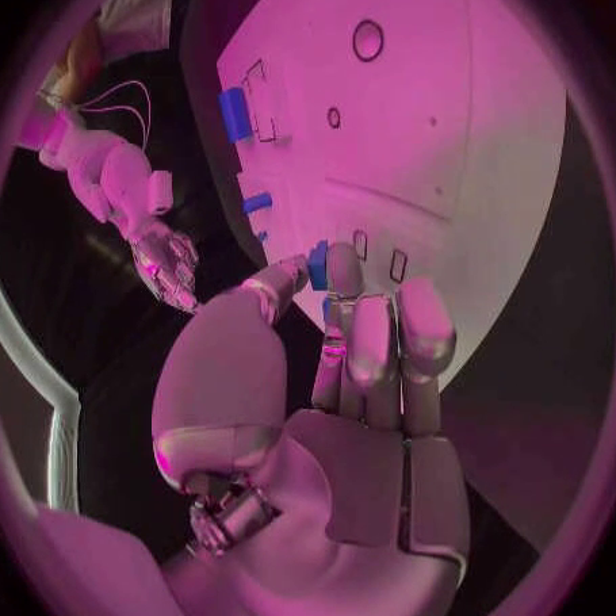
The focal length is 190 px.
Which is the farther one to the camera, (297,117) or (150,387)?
(150,387)

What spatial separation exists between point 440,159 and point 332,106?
0.087 metres

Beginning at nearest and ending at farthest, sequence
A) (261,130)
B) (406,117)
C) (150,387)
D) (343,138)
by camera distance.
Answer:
(406,117) → (343,138) → (261,130) → (150,387)

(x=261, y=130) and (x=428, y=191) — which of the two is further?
(x=261, y=130)

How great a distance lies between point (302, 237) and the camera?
0.774 ft

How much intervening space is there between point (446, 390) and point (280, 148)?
283 millimetres

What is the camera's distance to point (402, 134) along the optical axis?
0.272 ft

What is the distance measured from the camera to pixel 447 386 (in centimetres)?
15.0

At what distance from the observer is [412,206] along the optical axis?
0.105m

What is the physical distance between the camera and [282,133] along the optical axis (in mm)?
151

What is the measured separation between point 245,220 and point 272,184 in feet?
0.719

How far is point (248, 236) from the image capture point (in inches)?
18.09

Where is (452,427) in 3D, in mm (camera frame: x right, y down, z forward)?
(167, 111, 154)

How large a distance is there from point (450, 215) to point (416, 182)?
27 mm

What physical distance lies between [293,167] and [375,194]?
0.347ft

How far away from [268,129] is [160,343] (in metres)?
1.223

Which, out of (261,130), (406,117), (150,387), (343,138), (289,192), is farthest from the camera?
(150,387)

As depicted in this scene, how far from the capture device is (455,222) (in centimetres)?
8.6

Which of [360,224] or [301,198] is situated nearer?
[360,224]

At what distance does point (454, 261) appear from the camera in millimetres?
98

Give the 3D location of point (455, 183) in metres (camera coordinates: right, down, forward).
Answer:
(0.084, -0.056, 0.074)

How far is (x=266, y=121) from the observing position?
0.147 metres

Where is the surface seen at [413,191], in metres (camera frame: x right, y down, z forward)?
(0.067, -0.060, 0.097)
